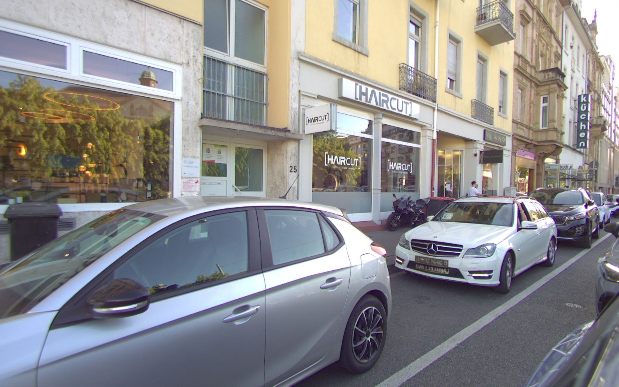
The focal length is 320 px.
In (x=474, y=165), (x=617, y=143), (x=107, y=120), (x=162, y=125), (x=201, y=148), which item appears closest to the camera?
(x=201, y=148)

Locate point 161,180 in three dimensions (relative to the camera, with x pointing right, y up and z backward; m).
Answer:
(-2.77, 0.17, -6.16)

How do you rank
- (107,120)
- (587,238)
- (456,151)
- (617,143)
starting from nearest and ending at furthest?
(587,238), (107,120), (456,151), (617,143)

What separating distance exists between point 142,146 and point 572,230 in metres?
11.7

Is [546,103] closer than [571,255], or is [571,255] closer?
[571,255]

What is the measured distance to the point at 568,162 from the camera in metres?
25.8

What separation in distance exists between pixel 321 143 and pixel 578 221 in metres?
9.99

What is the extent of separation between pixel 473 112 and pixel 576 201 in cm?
625

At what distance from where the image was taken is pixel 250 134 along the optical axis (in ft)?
24.8

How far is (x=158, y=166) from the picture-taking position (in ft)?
23.9

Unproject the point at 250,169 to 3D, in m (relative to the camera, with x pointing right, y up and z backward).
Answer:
(-1.55, 0.54, -9.03)

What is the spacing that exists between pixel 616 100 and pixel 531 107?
47.0 metres

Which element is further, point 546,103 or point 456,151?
point 546,103

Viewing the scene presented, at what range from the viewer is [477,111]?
14.7m

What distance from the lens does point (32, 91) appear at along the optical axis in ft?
25.2

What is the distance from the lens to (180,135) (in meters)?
6.04

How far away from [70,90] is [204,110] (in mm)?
2423

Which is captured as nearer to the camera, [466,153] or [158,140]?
[158,140]

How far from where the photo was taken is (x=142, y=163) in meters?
8.33

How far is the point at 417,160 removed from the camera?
484 inches

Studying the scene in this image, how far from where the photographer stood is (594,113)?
34524 mm

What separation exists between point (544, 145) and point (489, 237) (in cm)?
2092

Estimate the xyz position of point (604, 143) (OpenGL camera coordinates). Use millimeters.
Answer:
(37948, 5620, -40678)
